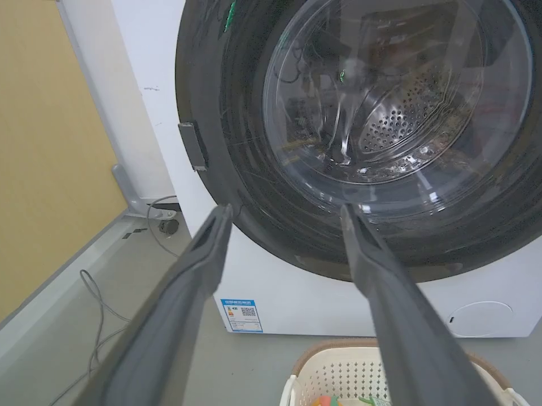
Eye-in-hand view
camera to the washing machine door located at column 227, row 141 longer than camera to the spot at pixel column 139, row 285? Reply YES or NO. NO
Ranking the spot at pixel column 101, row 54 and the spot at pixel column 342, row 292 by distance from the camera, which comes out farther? spot at pixel column 101, row 54
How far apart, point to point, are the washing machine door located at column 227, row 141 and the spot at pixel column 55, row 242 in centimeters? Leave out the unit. 76
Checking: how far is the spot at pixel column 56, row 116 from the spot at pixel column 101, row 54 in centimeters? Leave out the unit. 23
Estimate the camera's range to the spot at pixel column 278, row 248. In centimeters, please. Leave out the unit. 40
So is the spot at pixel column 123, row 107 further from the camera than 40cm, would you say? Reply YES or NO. YES
